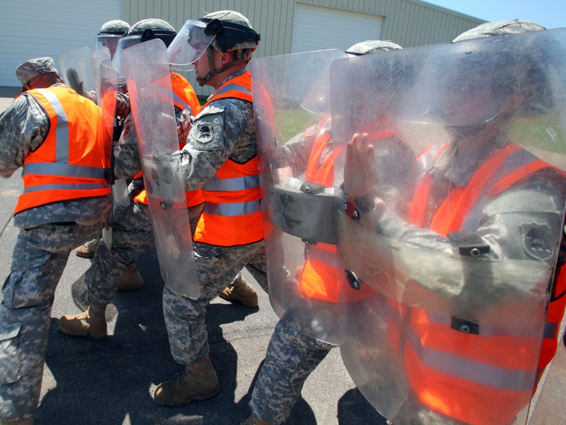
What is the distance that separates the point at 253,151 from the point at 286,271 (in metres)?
0.61

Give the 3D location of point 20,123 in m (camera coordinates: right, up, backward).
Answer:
(-1.23, 0.42, -1.94)

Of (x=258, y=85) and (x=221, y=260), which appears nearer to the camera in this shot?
(x=258, y=85)

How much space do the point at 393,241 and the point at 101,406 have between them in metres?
1.84

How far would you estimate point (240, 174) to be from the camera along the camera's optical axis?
204cm

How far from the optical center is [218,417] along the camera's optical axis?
86.0 inches

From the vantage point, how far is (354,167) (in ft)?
4.23

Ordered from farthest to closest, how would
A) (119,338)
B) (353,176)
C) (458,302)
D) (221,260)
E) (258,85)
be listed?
1. (119,338)
2. (221,260)
3. (258,85)
4. (353,176)
5. (458,302)

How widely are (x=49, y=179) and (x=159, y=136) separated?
0.61 metres

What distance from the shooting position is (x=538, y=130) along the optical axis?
98 cm

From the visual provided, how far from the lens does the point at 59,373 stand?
7.73 feet

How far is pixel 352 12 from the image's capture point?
15060mm

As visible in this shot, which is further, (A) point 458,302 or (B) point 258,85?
(B) point 258,85

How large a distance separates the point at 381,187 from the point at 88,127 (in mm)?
1587

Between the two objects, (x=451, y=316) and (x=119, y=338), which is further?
(x=119, y=338)

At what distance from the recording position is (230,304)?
127 inches

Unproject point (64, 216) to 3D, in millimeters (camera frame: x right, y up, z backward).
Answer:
(-1074, -19, -2031)

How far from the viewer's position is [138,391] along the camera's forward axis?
2.30m

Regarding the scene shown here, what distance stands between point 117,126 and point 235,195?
97cm

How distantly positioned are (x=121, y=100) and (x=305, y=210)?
4.49 feet

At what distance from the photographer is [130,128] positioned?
7.27 ft

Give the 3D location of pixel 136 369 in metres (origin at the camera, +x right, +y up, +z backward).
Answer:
(-0.87, -0.93, -2.46)

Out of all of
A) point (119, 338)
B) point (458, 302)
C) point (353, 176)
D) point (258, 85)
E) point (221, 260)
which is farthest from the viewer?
point (119, 338)
